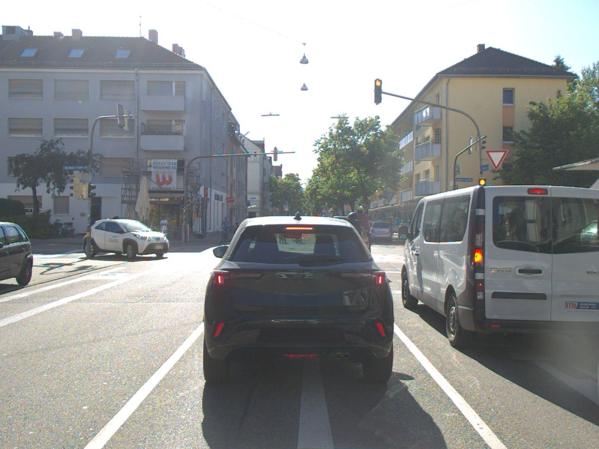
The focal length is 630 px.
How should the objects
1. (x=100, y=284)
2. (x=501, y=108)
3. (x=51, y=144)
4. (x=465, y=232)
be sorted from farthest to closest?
(x=501, y=108)
(x=51, y=144)
(x=100, y=284)
(x=465, y=232)

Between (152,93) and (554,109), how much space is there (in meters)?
30.9

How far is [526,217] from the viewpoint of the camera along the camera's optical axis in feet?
29.9

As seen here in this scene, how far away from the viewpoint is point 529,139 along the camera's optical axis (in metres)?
43.7

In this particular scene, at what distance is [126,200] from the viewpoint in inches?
1788

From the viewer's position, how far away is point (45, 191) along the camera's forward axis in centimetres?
4788

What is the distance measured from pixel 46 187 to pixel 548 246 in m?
46.4

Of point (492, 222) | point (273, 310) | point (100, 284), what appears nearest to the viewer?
point (273, 310)

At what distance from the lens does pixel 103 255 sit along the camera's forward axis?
2724cm

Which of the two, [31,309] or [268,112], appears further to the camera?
[268,112]

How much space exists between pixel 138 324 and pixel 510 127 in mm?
46437

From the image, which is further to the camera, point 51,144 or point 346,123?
point 346,123

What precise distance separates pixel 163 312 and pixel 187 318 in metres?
0.79

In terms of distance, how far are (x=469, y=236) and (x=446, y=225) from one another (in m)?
1.31

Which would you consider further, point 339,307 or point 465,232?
point 465,232

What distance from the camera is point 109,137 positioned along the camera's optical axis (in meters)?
48.1

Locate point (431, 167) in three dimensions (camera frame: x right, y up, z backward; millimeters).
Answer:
(11020, 4570, -52096)

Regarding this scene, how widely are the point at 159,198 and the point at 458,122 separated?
25.3m

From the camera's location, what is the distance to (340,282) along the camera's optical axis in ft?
18.2

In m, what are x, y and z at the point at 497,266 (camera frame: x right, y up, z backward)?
(2.26, -0.46, -7.11)

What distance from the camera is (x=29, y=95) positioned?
158 ft

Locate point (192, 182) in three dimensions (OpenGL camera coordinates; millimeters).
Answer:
(-8169, 3042, -47816)

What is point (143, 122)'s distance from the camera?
157 feet
